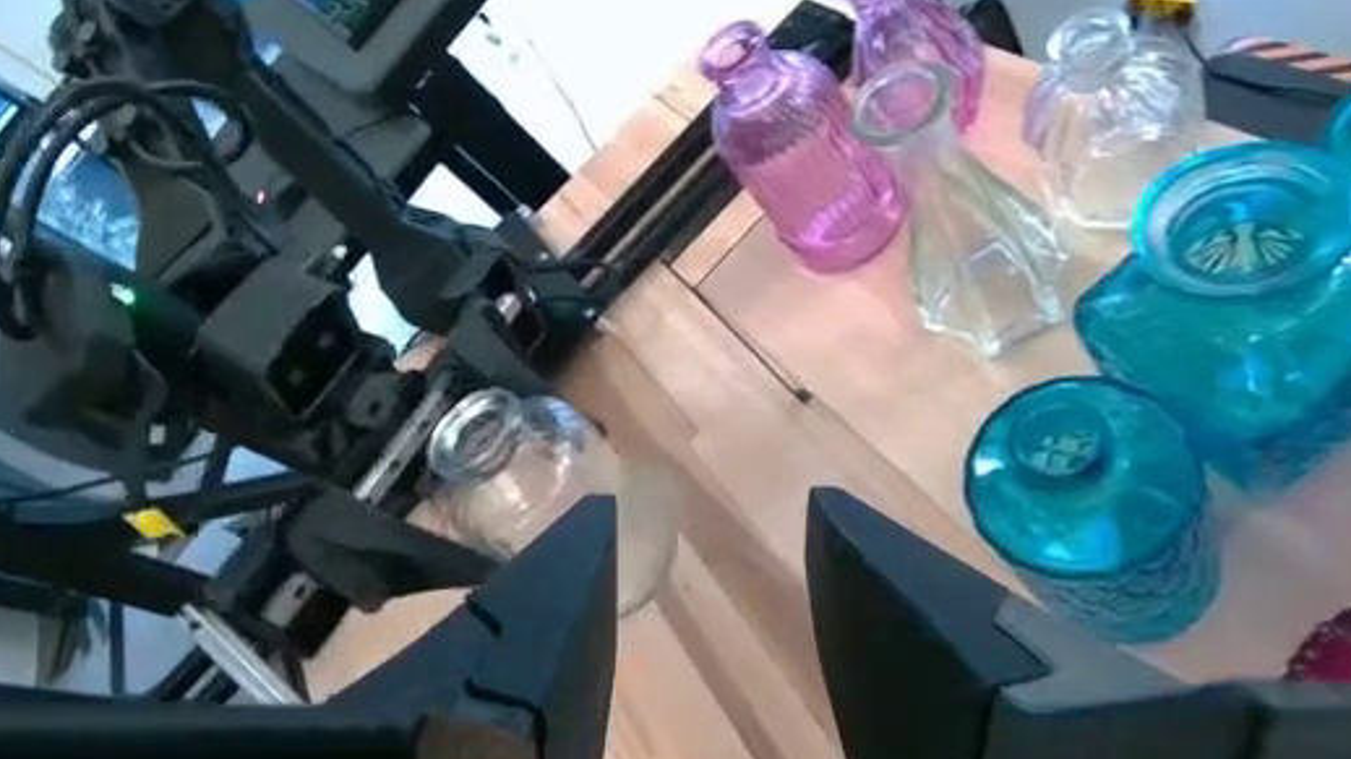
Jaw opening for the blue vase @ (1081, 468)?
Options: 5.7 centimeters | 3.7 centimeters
5.7 centimeters
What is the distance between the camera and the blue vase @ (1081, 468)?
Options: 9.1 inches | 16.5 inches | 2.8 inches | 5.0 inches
9.1 inches
